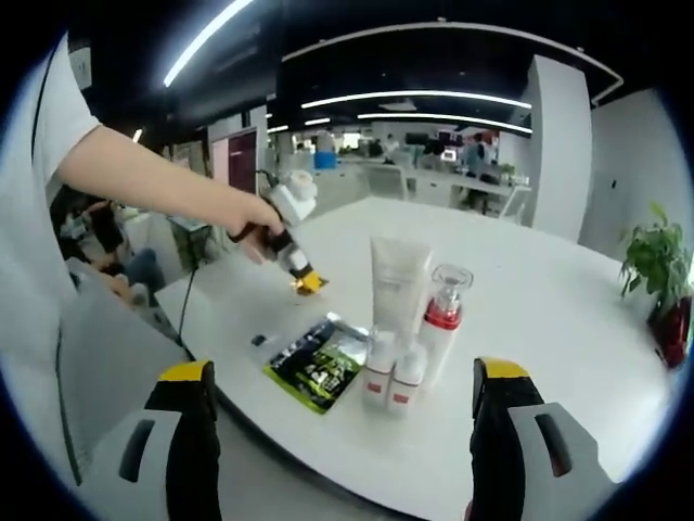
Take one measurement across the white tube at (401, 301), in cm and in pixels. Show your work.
Actual size: about 10.1 cm
Edge pixels: (401, 240), (401, 350)
Size in pixels = 350 - 240 = 110 px
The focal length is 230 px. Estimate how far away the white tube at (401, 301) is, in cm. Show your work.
Distance from the camera = focal length * actual size / size in pixels = 230 * 10.1 / 110 = 21.1 cm
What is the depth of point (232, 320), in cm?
38.4
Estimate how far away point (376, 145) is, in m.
4.466
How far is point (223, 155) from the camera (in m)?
0.719
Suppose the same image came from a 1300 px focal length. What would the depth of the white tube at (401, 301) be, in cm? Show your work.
Distance from the camera = focal length * actual size / size in pixels = 1300 * 10.1 / 110 = 119.4 cm
